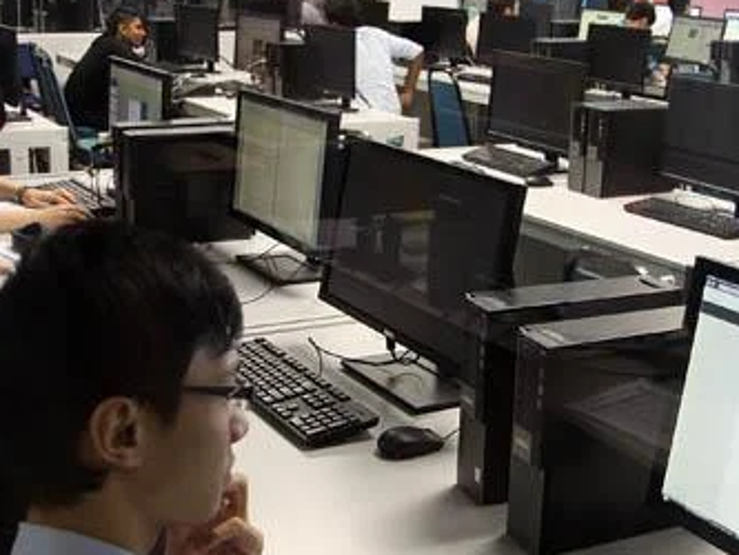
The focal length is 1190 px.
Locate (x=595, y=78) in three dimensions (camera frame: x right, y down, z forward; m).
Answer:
(1.41, -1.24, 7.40)

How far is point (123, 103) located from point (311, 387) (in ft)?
7.56

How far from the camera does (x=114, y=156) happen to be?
3219 millimetres

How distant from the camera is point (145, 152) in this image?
303cm

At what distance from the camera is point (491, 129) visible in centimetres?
474

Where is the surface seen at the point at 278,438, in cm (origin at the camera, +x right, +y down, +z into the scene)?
(-15, 27, 196)

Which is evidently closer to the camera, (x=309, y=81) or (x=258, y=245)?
(x=258, y=245)

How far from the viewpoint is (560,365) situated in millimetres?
1554

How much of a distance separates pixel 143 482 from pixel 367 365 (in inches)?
50.5

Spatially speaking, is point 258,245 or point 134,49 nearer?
point 258,245

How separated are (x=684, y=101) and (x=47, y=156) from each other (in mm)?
2550

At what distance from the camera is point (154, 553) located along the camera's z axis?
1090 millimetres

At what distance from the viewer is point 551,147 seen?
4460 millimetres

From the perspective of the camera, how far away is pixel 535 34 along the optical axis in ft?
27.5

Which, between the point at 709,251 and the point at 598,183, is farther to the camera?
the point at 598,183

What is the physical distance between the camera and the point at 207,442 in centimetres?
102

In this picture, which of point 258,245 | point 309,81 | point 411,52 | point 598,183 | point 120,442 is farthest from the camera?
point 411,52

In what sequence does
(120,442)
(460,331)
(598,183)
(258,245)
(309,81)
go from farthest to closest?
(309,81) → (598,183) → (258,245) → (460,331) → (120,442)

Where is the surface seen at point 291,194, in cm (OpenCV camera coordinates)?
(-18, -19, 272)

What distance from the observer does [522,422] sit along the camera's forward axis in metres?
1.59

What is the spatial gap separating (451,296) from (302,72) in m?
4.21

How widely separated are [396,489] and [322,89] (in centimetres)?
443

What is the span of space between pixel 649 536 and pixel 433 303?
2.02ft
